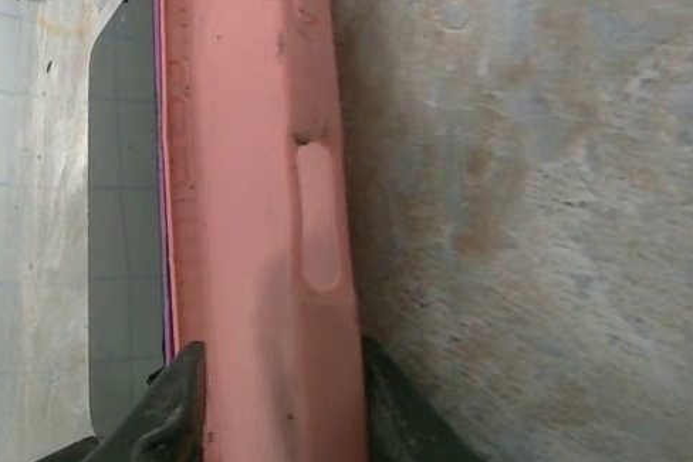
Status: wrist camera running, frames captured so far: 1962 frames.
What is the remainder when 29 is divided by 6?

The remainder is 5.

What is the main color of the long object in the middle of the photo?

Pink

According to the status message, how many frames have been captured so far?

The status message says 1962 frames have been captured so far.

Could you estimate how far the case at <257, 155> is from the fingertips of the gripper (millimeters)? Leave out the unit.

43

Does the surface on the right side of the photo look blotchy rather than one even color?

Yes, the surface on the right looks blotchy.

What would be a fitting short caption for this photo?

Pink object held up close

